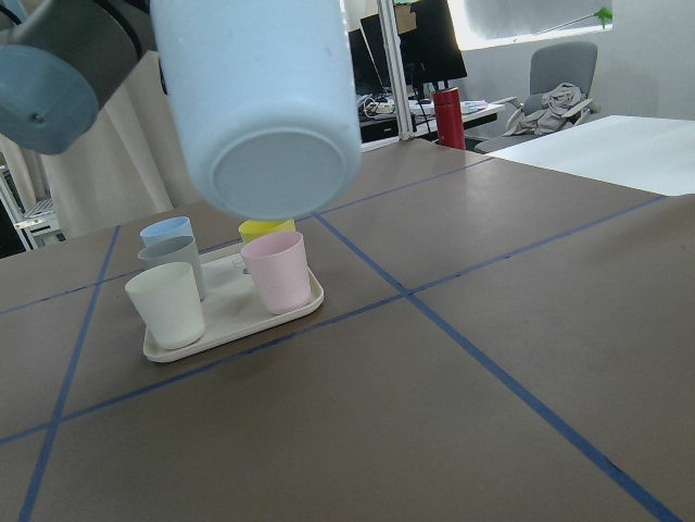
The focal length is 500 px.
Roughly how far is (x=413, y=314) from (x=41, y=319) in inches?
23.00

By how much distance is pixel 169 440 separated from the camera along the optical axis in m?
0.440

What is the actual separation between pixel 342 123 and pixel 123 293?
0.666m

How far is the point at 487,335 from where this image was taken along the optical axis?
0.482 metres

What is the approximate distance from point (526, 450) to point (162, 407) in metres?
0.335

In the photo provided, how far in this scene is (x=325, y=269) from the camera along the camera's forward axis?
0.711 m

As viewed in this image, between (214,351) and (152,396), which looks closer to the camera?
(152,396)

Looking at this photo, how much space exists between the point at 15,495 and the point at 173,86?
383 millimetres

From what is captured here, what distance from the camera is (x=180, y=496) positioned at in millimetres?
379

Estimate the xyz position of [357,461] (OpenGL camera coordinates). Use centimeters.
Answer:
(0.7, -15.0, -37.3)

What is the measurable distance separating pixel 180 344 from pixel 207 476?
214 millimetres

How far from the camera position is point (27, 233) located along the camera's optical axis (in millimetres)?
1714

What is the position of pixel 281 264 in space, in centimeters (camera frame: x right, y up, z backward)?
(-7.6, -0.6, -56.9)

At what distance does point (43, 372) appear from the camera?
0.606 metres

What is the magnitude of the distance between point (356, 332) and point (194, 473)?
0.212m

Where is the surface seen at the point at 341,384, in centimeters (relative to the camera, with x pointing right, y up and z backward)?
(-0.7, -11.4, -46.0)

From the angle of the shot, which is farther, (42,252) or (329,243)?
(42,252)

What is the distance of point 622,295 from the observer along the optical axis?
0.494 metres

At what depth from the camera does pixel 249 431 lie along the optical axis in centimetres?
42.9

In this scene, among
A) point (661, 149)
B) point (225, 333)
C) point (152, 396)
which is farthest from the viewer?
point (661, 149)

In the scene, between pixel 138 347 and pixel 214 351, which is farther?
pixel 138 347

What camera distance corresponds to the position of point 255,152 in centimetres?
24.1

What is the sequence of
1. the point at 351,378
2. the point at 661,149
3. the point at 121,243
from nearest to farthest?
the point at 351,378 → the point at 121,243 → the point at 661,149
